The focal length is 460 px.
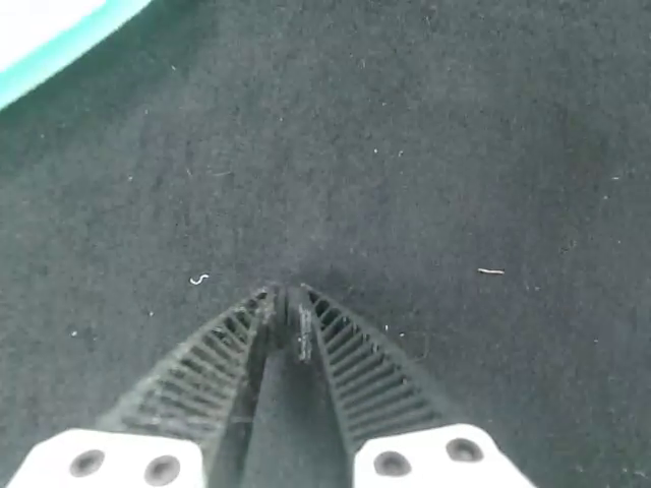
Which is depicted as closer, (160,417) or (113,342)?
(160,417)

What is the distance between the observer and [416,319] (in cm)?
14.0

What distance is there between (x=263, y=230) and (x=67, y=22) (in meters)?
0.09

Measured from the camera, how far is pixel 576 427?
14.6 cm

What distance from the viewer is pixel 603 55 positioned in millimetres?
159

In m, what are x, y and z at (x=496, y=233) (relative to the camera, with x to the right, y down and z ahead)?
(0.058, -0.002, 0.151)

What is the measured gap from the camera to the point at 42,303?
0.452 ft

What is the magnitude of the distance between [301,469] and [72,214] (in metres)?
0.10

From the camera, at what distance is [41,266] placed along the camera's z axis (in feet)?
0.46

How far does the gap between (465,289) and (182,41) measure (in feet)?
0.39

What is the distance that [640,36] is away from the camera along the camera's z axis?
6.32 inches

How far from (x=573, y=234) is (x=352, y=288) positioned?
0.08m

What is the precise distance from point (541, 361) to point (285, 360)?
8.1cm

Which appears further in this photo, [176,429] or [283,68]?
[283,68]

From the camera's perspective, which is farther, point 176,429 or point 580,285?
point 580,285

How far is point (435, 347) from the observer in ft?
0.46

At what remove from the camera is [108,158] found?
0.14m

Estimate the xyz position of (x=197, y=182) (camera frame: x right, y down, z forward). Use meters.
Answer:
(-0.038, -0.018, 0.145)

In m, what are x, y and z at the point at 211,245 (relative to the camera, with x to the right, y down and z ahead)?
(-0.034, 0.002, 0.144)

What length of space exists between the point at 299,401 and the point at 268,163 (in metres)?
0.07

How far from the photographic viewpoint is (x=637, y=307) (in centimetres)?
15.2
